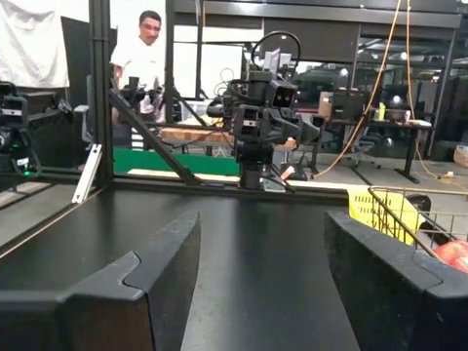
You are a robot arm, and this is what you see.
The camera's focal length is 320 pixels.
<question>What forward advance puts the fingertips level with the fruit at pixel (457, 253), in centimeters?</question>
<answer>I'd say 25.4 centimeters.</answer>
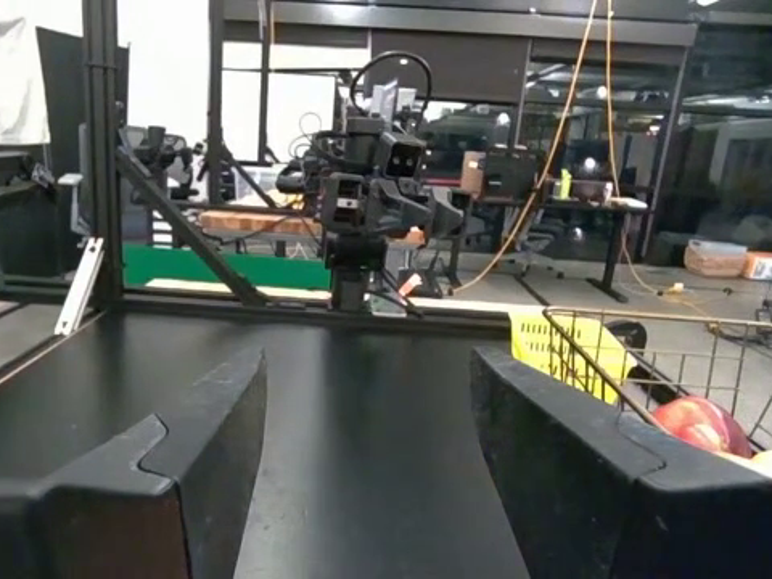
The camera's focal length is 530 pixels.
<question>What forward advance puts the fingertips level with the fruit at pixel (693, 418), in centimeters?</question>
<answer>I'd say 25.1 centimeters.</answer>
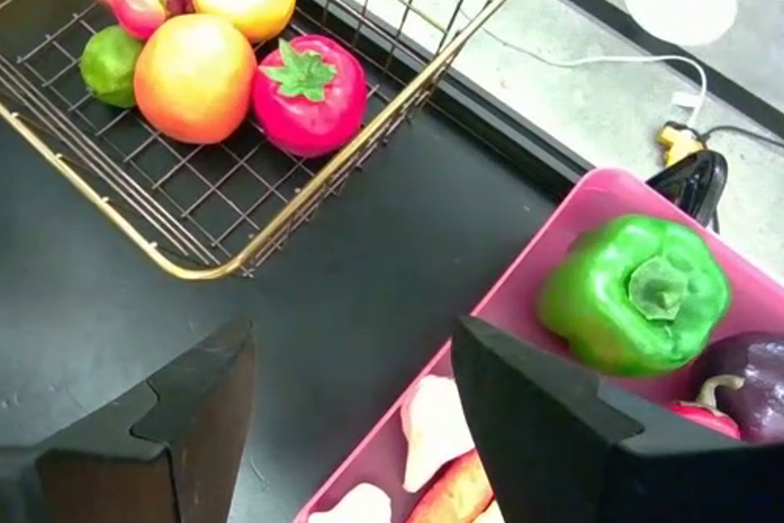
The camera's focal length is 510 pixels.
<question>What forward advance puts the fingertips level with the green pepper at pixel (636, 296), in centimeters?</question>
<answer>I'd say 12.0 centimeters.</answer>
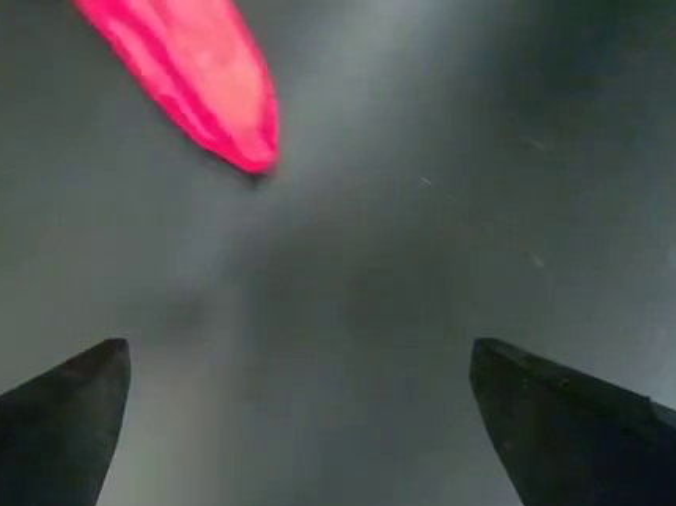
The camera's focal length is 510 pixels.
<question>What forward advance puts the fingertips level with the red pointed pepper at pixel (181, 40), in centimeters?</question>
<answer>I'd say 8.8 centimeters.</answer>
